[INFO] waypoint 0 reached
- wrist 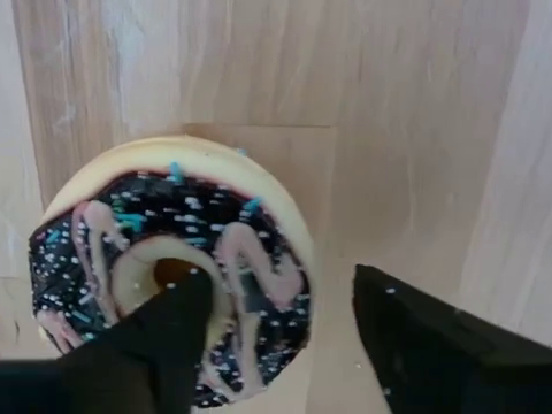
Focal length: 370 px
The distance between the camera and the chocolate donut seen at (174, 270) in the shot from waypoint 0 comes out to 0.102 m.
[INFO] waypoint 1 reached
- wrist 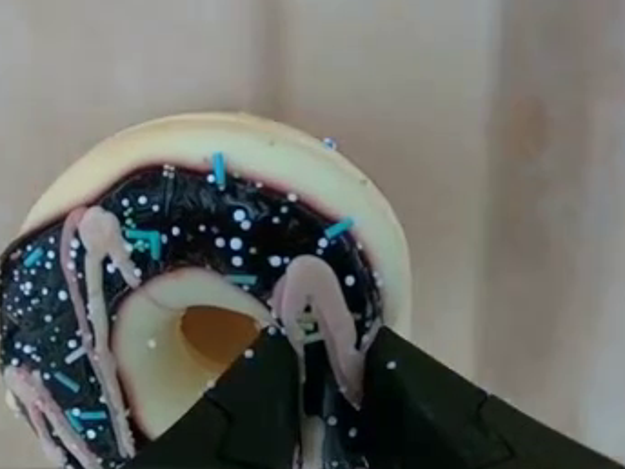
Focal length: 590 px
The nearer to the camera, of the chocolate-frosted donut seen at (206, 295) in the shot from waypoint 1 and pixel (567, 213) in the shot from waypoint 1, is the chocolate-frosted donut seen at (206, 295) in the shot from waypoint 1.
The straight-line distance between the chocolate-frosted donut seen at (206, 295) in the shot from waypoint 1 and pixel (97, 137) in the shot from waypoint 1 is 0.055 m.
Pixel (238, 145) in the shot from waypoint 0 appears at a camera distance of 0.118 m.
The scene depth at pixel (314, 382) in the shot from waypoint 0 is 0.152 m.
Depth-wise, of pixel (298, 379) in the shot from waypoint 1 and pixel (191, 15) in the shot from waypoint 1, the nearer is pixel (298, 379) in the shot from waypoint 1.
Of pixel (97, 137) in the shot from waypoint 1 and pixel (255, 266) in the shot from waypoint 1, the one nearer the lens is pixel (255, 266) in the shot from waypoint 1.
